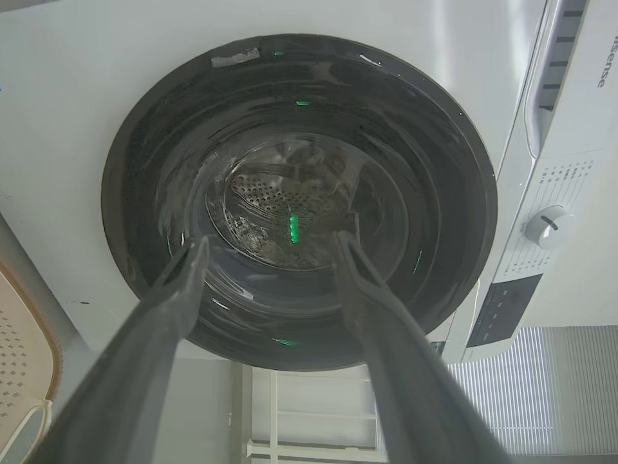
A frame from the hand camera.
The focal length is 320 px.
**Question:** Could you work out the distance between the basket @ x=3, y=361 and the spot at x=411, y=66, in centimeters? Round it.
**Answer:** Just about 66 cm.

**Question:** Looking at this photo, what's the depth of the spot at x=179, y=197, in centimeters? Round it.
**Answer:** It's about 41 cm away.

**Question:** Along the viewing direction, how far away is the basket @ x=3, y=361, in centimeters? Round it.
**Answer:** Looks like 41 cm.

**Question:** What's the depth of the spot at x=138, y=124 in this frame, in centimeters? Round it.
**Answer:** It's about 33 cm away.

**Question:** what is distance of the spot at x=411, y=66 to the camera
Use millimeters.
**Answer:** Approximately 320 mm.

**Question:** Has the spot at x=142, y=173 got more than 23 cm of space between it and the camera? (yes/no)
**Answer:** Yes.

